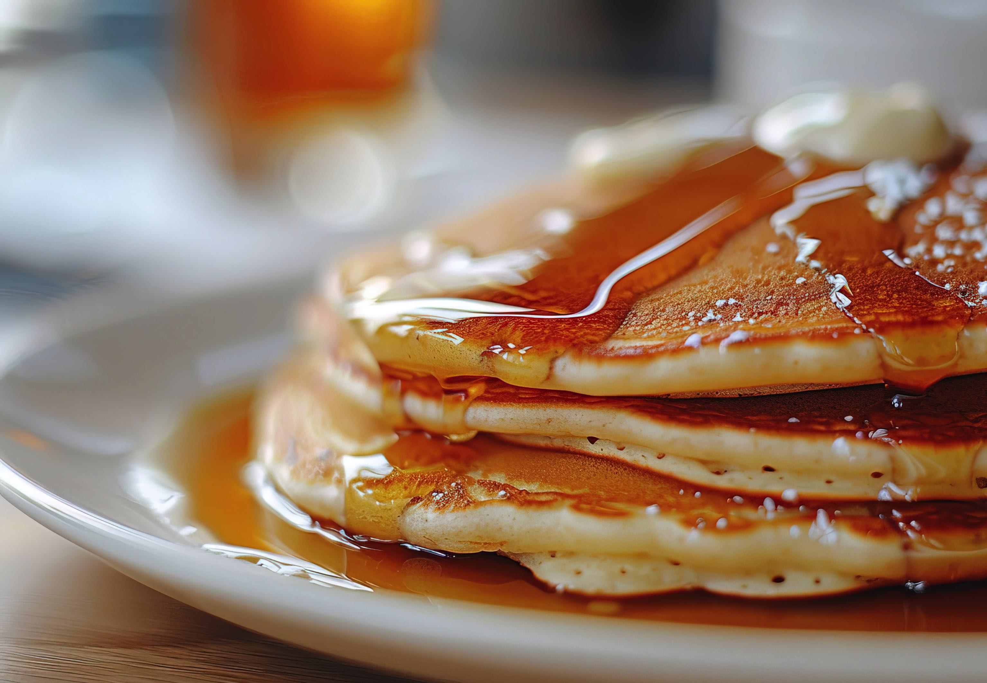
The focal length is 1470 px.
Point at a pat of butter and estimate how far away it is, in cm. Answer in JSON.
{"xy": [856, 126], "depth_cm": 21.3}
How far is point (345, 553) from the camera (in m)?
0.19
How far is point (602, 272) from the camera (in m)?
0.19
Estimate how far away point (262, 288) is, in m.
0.27
